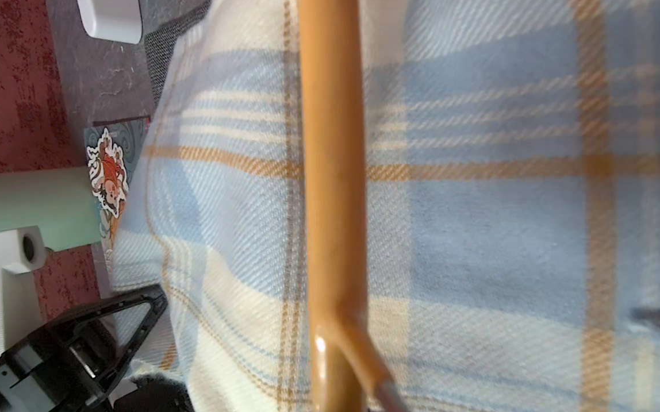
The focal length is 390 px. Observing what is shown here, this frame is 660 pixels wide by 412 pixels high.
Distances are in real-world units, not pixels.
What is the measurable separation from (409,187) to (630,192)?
0.07m

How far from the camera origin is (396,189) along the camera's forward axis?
0.15m

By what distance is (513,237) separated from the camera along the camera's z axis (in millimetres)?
124

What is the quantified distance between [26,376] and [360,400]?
0.28 meters

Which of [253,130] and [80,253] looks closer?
[253,130]

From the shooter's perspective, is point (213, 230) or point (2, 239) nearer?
point (213, 230)

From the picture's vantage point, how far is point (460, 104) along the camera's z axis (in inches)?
5.15

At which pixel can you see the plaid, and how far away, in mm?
(628,236), 106 mm

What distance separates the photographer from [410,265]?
0.503 feet

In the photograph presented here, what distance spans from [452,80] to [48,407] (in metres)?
0.31

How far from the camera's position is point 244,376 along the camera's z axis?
19.9cm

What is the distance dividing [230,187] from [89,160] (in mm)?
433

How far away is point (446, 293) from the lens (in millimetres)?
143

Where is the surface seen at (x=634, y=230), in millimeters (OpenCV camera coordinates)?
(84, 6, 106)

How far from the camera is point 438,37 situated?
13.4 centimetres

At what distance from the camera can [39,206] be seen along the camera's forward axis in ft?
1.61

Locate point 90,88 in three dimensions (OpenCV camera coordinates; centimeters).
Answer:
(-31.0, -14.2, 51.0)

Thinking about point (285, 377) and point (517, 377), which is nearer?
point (517, 377)
